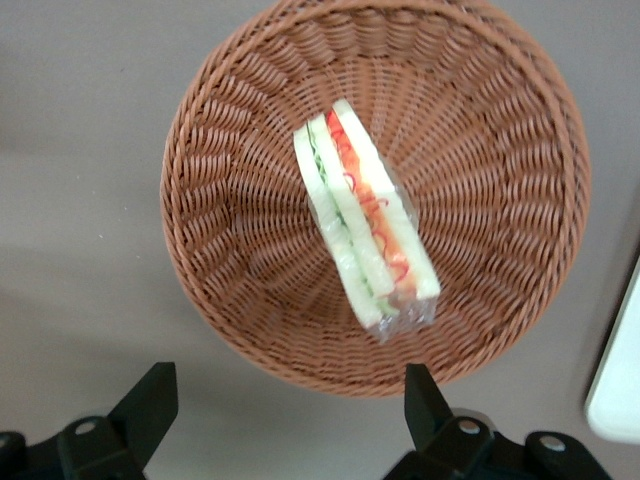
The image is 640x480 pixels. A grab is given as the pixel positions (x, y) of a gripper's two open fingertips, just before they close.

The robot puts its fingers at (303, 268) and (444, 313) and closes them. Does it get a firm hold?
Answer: Yes

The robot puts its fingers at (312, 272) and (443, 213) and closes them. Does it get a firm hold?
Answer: Yes

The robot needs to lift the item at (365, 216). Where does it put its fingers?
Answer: [[312, 261], [426, 192]]

